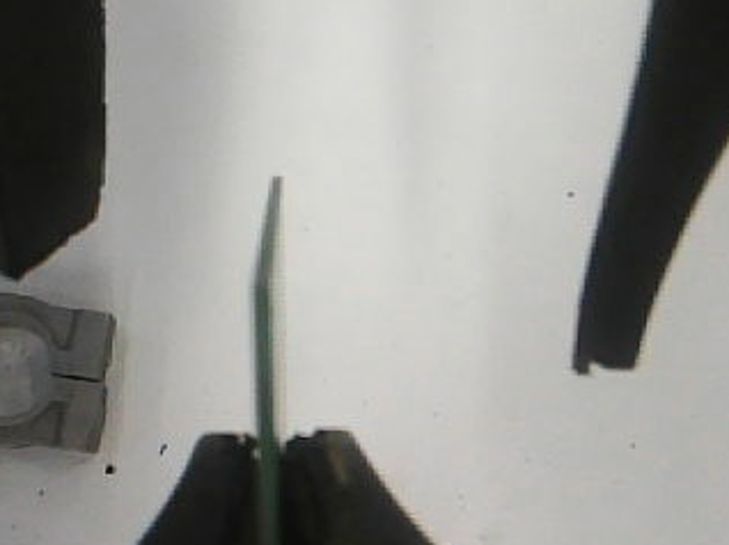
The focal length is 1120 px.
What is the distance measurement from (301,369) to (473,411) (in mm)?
49

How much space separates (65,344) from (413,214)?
0.105 m

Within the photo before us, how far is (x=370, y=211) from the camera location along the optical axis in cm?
32.4

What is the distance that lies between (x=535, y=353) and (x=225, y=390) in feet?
0.286

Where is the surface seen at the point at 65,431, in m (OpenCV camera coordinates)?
(-0.078, 0.042, 0.289)

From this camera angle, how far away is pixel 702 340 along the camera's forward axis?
12.84 inches

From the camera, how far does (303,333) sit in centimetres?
31.4

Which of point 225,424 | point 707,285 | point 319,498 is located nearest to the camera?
point 319,498

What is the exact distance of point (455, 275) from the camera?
1.059ft

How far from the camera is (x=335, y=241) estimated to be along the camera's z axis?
321 millimetres

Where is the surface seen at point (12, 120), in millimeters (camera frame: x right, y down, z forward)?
(-37, -16, 114)

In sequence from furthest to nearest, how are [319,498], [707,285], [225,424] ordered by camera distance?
1. [707,285]
2. [225,424]
3. [319,498]

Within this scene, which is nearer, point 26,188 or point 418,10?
point 26,188

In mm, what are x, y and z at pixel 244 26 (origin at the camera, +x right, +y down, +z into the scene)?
(-36, -74, 332)

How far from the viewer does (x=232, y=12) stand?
333mm

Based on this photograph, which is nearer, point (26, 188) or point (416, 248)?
point (26, 188)

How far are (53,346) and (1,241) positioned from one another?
0.589 ft

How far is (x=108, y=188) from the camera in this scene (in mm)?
317

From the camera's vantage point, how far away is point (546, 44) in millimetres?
341

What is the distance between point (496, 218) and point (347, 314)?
5.2cm

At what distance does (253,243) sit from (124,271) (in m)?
0.037

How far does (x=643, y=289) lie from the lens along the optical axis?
10.8 cm

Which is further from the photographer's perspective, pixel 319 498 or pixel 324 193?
pixel 324 193
